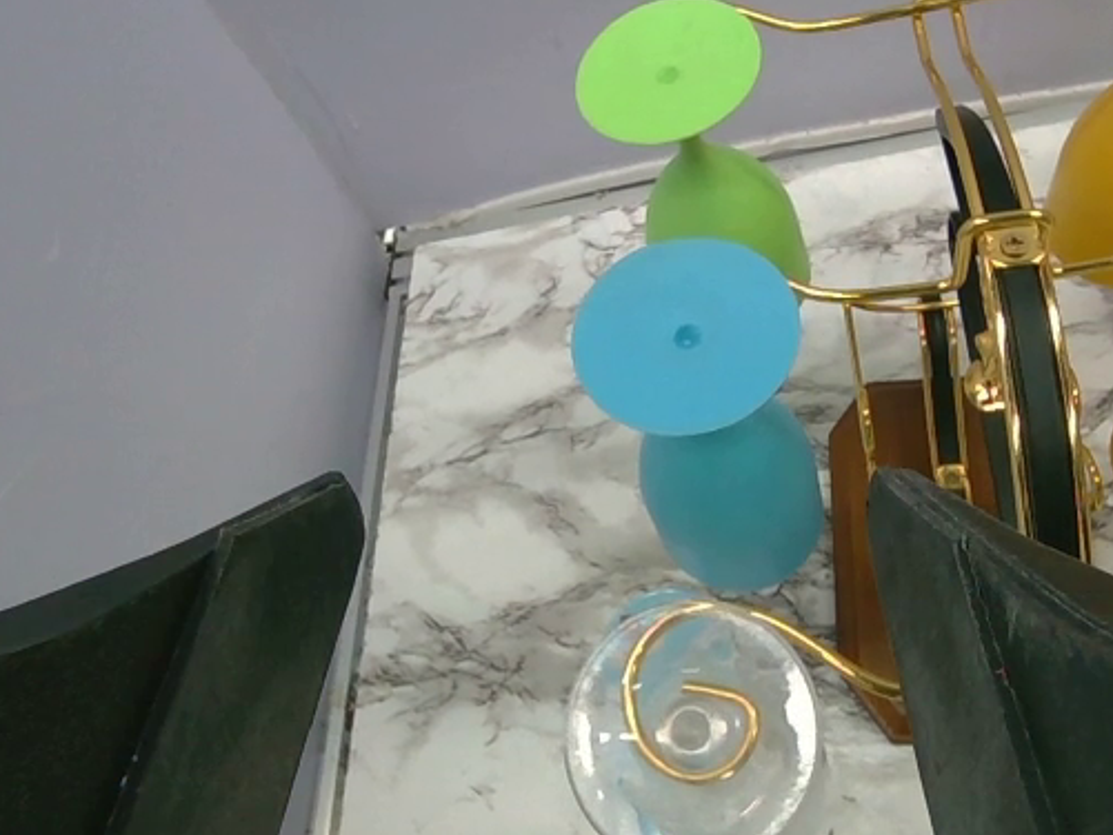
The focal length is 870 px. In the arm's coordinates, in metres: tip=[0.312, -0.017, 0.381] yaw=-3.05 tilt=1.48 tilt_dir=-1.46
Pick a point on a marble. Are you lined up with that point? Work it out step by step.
Marble: at (516, 540)
Spot straight below the gripper: (714, 674)
Gap right in the picture: about -0.160 m
Gap up in the picture: about 0.166 m
Picture right, in the arm's axes = (cos(yaw), sin(yaw)) = (cos(-3.05), sin(-3.05)) = (-0.996, -0.091)
Picture up, in the arm's axes = (-sin(yaw), cos(yaw)) = (0.091, -0.996)
Move = gap right * picture right + gap up * picture up = -0.160 * (-0.996, -0.091) + 0.166 * (0.091, -0.996) = (0.174, -0.151) m
Goal = tip + move = (0.312, -0.017) + (0.174, -0.151) = (0.486, -0.168) m
Distance to move = sqrt(0.174^2 + (-0.151)^2) = 0.230 m
Lined up (within 0.02 m)? 0.230 >= 0.02, so no
